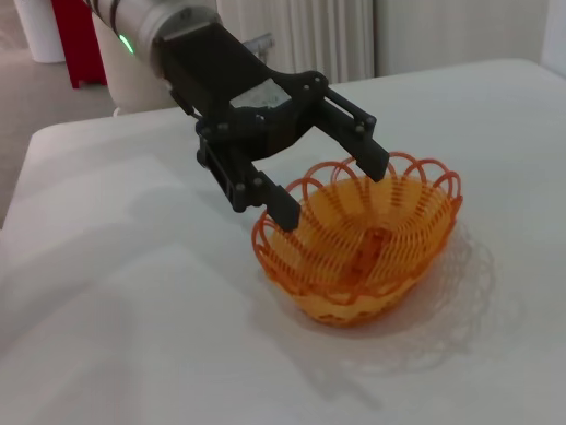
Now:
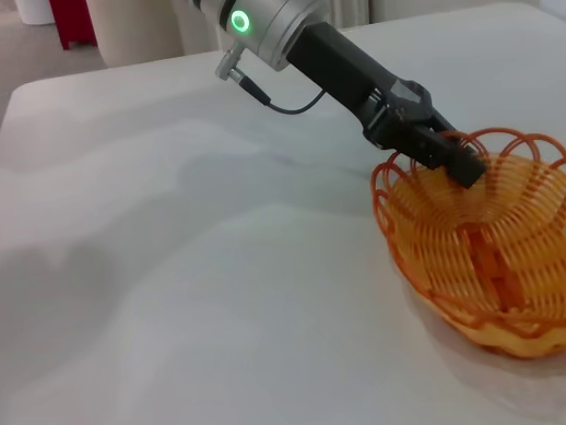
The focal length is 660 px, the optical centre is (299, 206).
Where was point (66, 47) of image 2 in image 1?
[75, 86]
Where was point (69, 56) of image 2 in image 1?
[78, 95]
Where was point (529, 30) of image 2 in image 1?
[531, 85]
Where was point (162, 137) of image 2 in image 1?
[178, 178]
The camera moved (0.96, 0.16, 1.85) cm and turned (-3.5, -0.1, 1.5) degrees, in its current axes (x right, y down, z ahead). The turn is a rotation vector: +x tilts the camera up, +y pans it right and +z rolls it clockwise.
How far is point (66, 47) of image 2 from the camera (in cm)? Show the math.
Match in image 1: (75, 86)
Lens distortion: small
Corrected for the turn = (75, 86) rotated by (3.5, 0.1, -1.5) degrees = (70, 50)
Shift in x = 70 - 66 = 4 px, too small to triangulate
Depth ≈ 255.6 cm
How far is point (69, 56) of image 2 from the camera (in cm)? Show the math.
Match in image 1: (78, 95)
Lens distortion: small
Corrected for the turn = (78, 95) rotated by (3.5, 0.1, -1.5) degrees = (73, 59)
Shift in x = 73 - 69 = 4 px, too small to triangulate
Depth ≈ 250.7 cm
